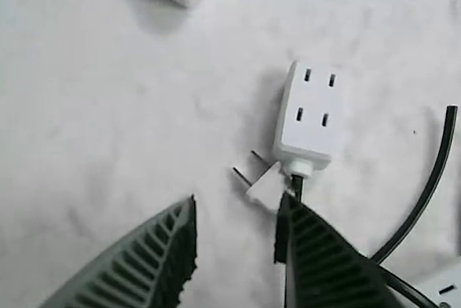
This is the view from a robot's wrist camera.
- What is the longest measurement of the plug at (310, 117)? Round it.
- Roughly 5 centimetres at its longest.
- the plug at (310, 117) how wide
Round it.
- Looks like 3 centimetres.
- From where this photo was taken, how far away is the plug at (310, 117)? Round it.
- The plug at (310, 117) sits about 20 centimetres away.
